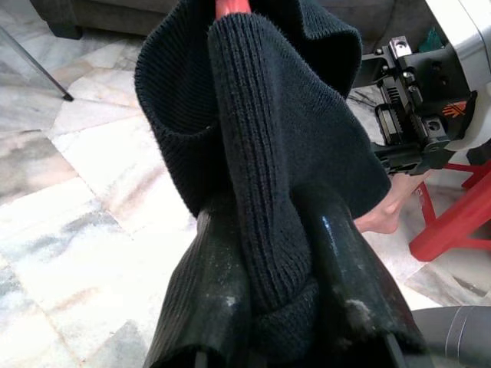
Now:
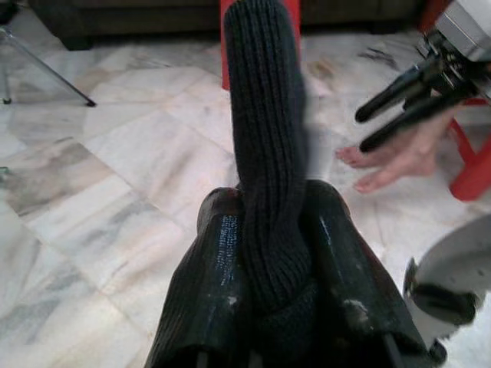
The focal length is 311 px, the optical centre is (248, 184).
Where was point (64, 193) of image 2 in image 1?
[19, 190]
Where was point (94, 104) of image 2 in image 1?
[71, 98]
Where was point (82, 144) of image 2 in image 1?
[50, 139]
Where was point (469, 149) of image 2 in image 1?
[432, 212]
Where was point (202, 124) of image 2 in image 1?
hidden
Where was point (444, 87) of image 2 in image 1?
moved
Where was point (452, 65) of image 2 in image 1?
moved
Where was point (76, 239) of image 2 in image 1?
[22, 243]
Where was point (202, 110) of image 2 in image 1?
hidden
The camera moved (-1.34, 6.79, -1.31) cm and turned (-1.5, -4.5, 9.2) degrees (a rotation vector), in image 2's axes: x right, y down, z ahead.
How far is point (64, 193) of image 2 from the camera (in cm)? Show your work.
In image 1: (19, 190)
Lens distortion: small
Corrected for the turn = (19, 190) rotated by (1.5, 4.5, -9.2) degrees = (58, 214)
Parallax in y = 214 − 193 = 21 px
Pixels from centre = 214 − 184 = 30 px
Depth = (focal length × move down − pixels from centre × move ahead) ÷ parallax = (311 × 6.79 − 30 × (-1.31)) ÷ 21 = (2111.69 − (-39.3)) ÷ 21 = 2150.99 ÷ 21 = 102.4 cm
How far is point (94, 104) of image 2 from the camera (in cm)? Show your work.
In image 1: (71, 98)
Lens distortion: small
Corrected for the turn = (71, 98) rotated by (1.5, 4.5, -9.2) degrees = (89, 120)
Parallax in y = 120 − 104 = 16 px
Pixels from centre = 120 − 184 = -64 px
Depth = (focal length × move down − pixels from centre × move ahead) ÷ parallax = (311 × 6.79 − (-64) × (-1.31)) ÷ 16 = (2111.69 − 83.84) ÷ 16 = 2027.85 ÷ 16 = 126.7 cm
